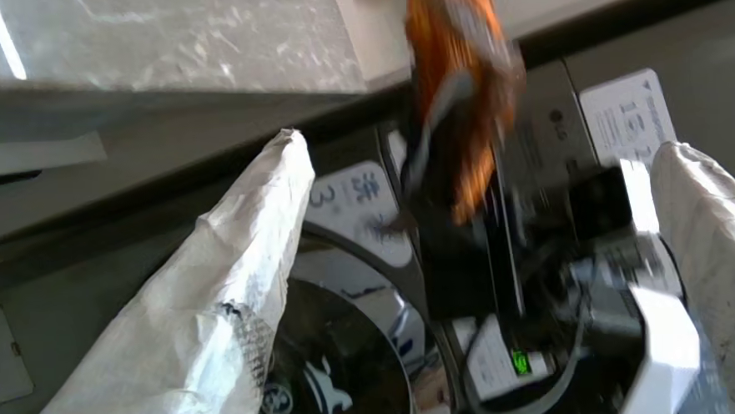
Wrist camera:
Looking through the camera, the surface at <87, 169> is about 85.6 centimeters away.
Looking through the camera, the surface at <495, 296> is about 27.3 centimeters away.
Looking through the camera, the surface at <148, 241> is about 87.1 centimeters away.
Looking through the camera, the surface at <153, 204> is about 87.8 centimeters away.
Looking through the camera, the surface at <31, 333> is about 95.7 centimeters away.
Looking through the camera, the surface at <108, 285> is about 89.9 centimeters away.
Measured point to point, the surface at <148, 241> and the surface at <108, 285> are 10.2 centimeters apart.
